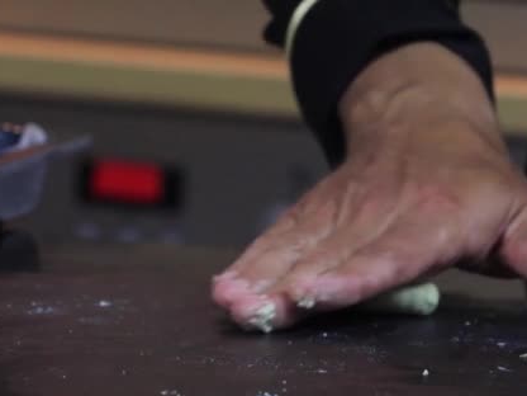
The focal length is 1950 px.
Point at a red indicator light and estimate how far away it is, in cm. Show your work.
Location: (127, 182)
Opposite edges: (90, 178), (164, 185)
Size in pixels = √((164 - 90)² + (185 - 178)²) = 74 px
Real size ≈ 5.5 cm
Distance = focal length × real size / size in pixels = 1950 × 5.5 / 74 = 144.9 cm
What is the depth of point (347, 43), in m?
1.033
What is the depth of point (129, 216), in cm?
146.5
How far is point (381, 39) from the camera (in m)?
1.025
